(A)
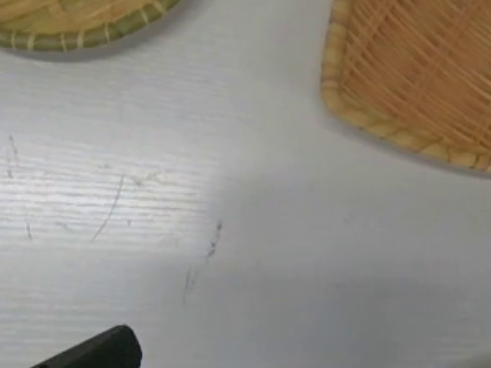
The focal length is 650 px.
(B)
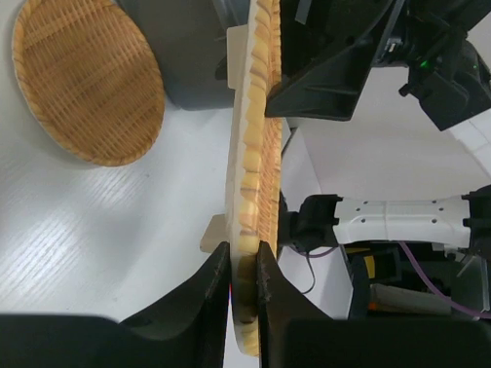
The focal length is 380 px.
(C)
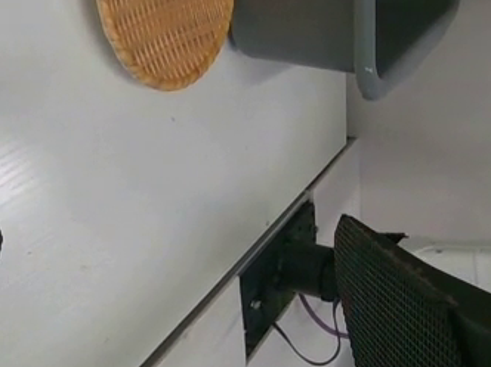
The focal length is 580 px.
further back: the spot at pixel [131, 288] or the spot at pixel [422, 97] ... The spot at pixel [422, 97]
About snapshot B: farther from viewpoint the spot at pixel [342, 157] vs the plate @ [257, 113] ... The spot at pixel [342, 157]
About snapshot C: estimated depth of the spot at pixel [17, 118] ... 13.6 in
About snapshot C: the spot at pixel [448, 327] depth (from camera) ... 3.3 in
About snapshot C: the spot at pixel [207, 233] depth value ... 22.7 in
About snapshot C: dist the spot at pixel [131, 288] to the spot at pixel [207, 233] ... 4.7 in
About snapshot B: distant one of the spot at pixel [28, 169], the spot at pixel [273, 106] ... The spot at pixel [28, 169]
